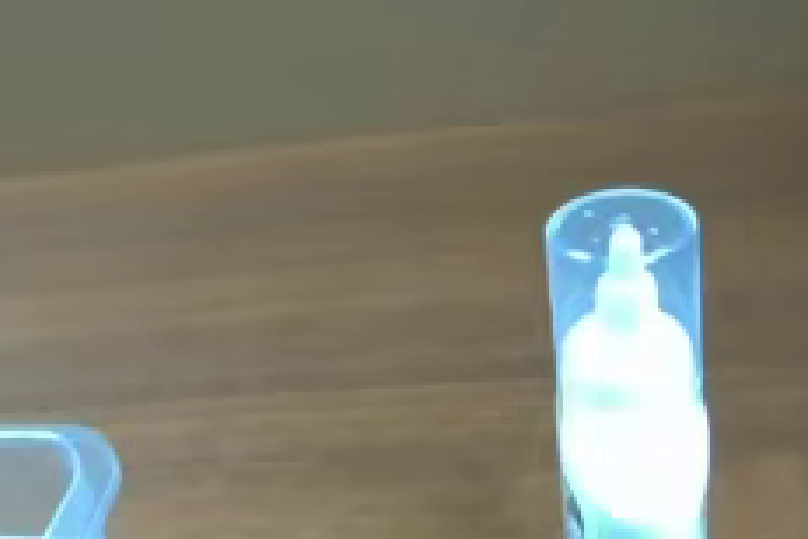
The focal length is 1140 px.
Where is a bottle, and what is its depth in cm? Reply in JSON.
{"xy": [641, 449], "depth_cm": 21.5}
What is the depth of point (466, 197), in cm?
53.9
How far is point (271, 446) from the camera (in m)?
0.407
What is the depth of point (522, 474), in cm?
37.2
